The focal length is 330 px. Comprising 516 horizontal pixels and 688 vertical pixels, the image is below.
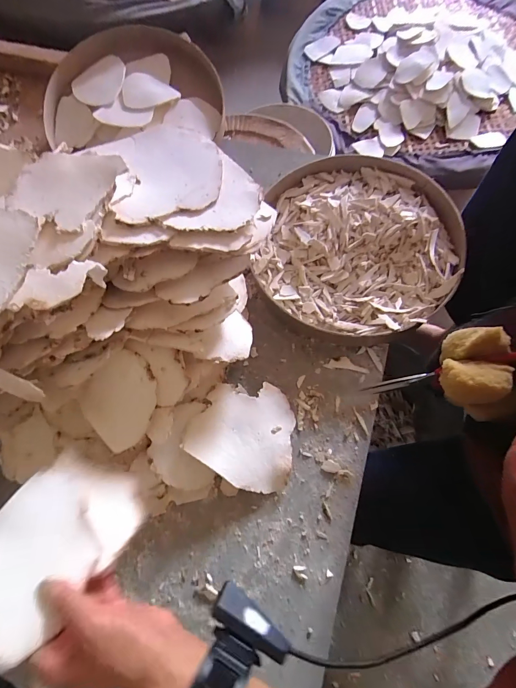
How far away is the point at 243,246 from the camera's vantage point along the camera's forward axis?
34.7cm

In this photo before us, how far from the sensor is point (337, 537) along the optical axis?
1.287ft

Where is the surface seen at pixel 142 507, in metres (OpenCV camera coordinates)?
(-0.120, 0.171, 0.344)

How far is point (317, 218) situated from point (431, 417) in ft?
1.933

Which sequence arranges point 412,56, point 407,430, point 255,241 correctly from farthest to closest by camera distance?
point 412,56 > point 407,430 > point 255,241

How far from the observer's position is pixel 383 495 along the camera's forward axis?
52.2 centimetres

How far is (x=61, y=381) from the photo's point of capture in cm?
33.7

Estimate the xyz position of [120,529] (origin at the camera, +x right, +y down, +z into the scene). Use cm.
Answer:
(-13.3, 17.9, 31.9)

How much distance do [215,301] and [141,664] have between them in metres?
0.318

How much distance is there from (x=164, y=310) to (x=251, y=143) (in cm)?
41.7

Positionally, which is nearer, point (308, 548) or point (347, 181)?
point (308, 548)

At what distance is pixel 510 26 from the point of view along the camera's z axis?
3.185 ft

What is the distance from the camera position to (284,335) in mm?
484

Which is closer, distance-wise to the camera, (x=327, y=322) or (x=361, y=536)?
(x=327, y=322)

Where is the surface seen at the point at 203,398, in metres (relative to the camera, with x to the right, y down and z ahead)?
(-0.069, 0.069, 0.418)

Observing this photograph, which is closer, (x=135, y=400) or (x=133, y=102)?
(x=135, y=400)

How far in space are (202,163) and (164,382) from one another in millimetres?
251

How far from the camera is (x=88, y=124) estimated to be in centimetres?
55.9

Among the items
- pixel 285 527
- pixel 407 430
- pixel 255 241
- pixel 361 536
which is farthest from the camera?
pixel 407 430

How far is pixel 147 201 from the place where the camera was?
1.120ft

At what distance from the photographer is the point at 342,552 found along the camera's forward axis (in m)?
0.386

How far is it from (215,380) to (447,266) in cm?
36.0

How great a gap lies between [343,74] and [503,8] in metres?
0.556
